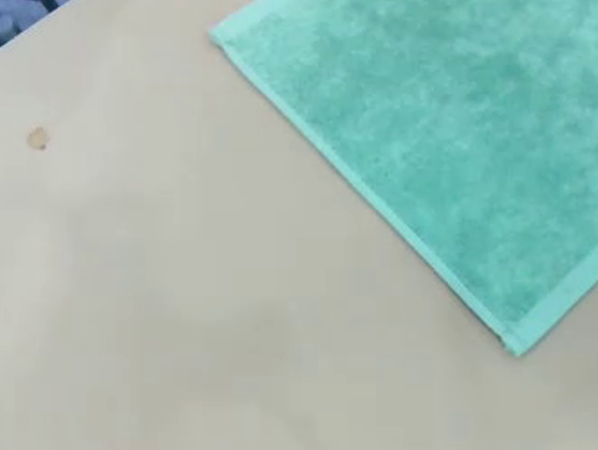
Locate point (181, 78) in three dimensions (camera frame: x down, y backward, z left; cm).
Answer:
(-11.1, -48.5, 9.0)

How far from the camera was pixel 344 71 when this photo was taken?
0.491 m

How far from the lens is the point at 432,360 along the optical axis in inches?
16.48

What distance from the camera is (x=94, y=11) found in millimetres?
506

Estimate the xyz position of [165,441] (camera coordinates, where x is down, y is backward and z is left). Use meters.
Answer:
(0.134, -0.395, 0.088)

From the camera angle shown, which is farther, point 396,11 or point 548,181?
point 396,11

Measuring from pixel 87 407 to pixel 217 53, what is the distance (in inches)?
10.75

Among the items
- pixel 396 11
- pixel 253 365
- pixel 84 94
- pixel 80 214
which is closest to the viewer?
pixel 253 365

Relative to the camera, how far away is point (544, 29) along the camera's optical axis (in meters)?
0.518

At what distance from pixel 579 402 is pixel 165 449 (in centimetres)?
28.1

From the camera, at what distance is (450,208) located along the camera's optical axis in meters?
0.456

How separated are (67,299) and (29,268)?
1.47 inches

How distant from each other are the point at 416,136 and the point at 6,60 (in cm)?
33.1

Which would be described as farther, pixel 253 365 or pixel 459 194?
pixel 459 194

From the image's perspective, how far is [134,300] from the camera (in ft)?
1.398

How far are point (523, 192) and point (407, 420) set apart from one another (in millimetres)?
188

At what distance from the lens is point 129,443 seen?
39.4 centimetres

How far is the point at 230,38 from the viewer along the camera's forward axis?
1.636 feet

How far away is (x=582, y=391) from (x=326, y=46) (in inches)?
12.60

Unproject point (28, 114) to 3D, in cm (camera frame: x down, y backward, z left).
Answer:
(-8.7, -47.2, 20.8)

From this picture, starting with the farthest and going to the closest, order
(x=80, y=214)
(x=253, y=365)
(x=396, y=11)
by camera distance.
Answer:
(x=396, y=11)
(x=80, y=214)
(x=253, y=365)

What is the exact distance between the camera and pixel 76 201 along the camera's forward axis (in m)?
0.449

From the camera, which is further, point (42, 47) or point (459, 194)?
point (42, 47)
